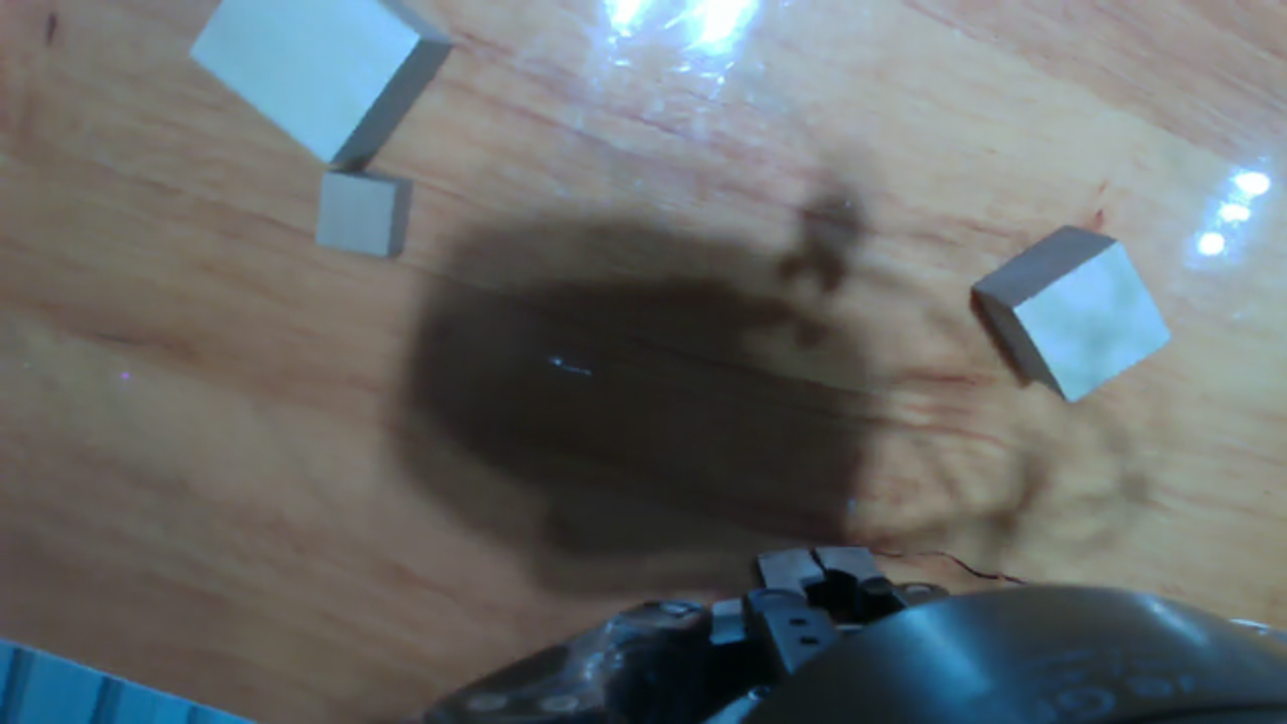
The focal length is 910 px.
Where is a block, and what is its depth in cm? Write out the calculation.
Position in the image: (1070, 308)
Edge pixels: (1034, 247), (1114, 375)
Size in the image = √((1114 - 1034)² + (375 - 247)²) = 151 px
True size ≈ 6.4 cm
Depth = focal length × true size / size in the image = 910 × 6.4 / 151 = 38.6 cm
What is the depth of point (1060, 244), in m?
0.394
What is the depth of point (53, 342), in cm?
40.9
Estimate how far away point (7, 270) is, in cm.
40.0
